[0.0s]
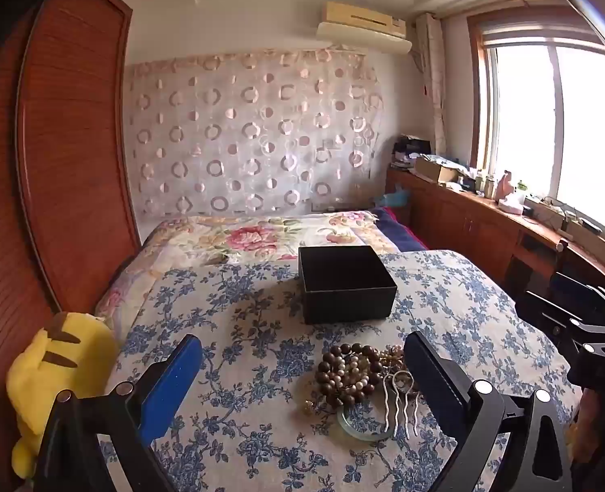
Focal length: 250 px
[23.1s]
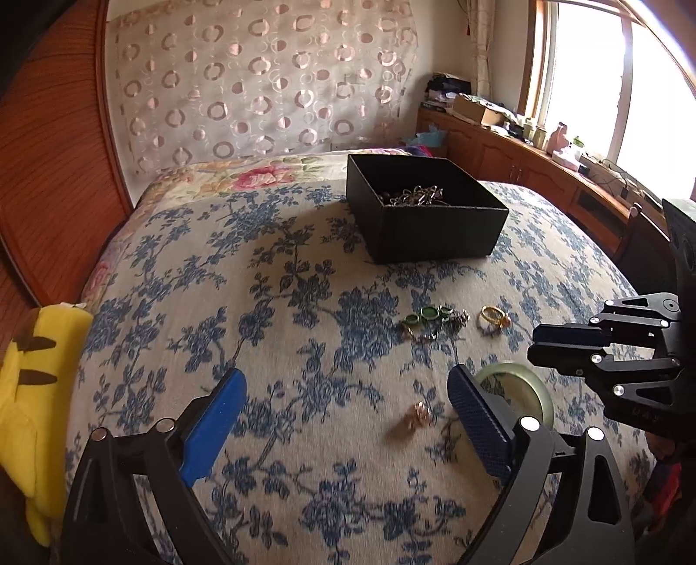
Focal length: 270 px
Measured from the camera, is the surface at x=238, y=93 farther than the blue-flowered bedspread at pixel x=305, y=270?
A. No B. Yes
B
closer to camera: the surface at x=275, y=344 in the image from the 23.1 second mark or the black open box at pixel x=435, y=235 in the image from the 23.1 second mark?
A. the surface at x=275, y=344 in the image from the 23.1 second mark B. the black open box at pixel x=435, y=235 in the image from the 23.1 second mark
A
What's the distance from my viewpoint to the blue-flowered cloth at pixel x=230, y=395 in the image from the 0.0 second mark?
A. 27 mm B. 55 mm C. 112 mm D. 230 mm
D
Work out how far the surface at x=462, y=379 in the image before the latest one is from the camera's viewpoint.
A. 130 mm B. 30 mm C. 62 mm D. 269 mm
C
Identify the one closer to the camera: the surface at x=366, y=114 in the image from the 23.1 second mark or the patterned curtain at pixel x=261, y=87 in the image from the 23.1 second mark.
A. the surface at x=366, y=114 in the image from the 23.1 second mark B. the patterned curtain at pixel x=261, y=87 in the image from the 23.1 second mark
B
